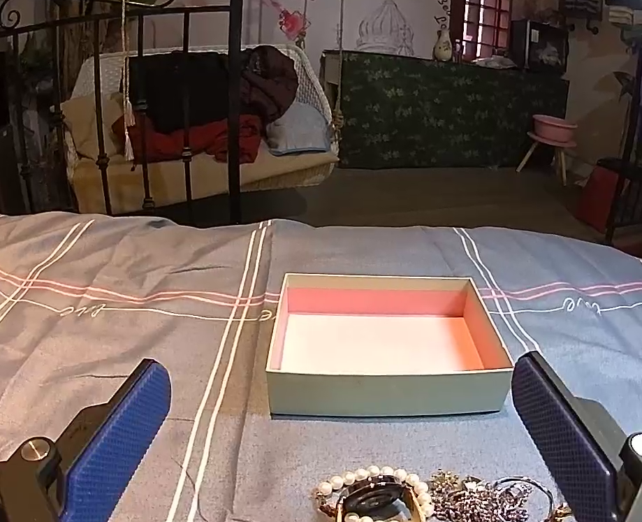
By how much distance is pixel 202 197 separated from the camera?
156.1cm

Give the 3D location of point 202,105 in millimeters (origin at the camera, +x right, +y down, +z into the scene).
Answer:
(-492, -634, 1640)

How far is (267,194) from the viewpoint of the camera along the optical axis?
2226mm

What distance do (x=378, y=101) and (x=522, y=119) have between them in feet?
3.87

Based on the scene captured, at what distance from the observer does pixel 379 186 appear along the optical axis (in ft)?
7.97

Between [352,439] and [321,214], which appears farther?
[321,214]

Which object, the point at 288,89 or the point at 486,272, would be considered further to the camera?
the point at 288,89

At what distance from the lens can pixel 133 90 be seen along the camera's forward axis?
1553 millimetres

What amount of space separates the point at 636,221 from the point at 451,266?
2046mm

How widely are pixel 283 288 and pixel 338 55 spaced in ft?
7.87

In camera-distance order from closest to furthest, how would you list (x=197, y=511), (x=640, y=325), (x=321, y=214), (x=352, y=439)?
1. (x=197, y=511)
2. (x=352, y=439)
3. (x=640, y=325)
4. (x=321, y=214)

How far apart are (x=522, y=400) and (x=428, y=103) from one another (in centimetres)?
278.3

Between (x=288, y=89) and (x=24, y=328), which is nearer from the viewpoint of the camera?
(x=24, y=328)

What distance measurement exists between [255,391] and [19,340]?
11.06 inches

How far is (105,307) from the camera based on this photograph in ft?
1.54

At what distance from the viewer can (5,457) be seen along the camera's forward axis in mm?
250

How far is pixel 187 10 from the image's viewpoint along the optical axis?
2.852ft

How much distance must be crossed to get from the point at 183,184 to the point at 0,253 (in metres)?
1.04

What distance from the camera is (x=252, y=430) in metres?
0.32

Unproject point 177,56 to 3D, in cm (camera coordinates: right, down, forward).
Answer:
(-63.9, -88.5, 165.5)

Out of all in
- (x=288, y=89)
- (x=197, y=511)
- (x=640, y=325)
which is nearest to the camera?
(x=197, y=511)

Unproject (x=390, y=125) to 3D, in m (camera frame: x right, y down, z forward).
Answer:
(0.439, -0.856, 2.597)

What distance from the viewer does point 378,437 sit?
318mm
